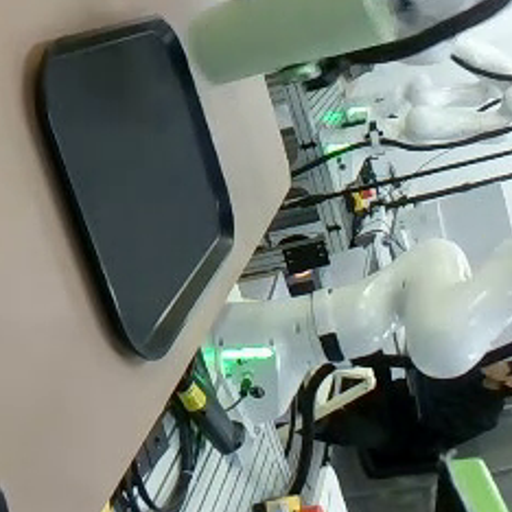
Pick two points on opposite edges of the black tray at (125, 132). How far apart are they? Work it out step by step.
Actual size ≈ 26.3 cm
Edge pixels: (93, 33), (187, 315)
Apparent size = sqrt((187 - 93)^2 + (315 - 33)^2) = 297 px
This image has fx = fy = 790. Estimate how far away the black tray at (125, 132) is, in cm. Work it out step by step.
Depth = focal length * actual size / apparent size = 790 * 26.3 / 297 = 70.0 cm
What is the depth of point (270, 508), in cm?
119.9
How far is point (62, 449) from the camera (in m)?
0.484
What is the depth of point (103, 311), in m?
0.580
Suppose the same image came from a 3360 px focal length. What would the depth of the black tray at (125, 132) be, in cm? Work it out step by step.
Depth = focal length * actual size / apparent size = 3360 * 26.3 / 297 = 297.5 cm
